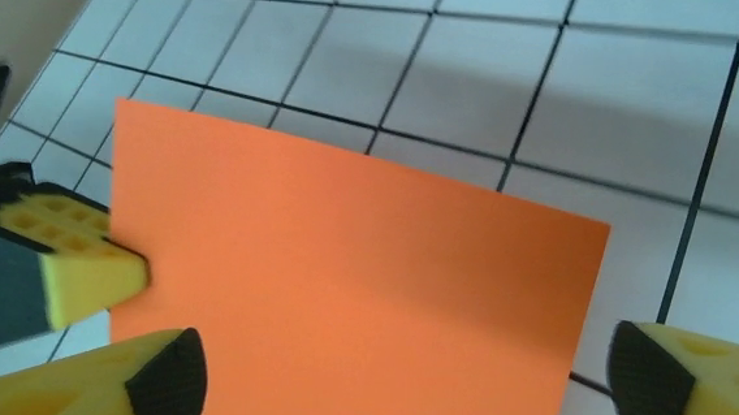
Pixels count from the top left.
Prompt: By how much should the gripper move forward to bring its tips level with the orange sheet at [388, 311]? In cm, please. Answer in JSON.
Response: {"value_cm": 7.4}

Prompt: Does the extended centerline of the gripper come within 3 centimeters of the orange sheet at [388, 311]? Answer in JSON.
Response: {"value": false}

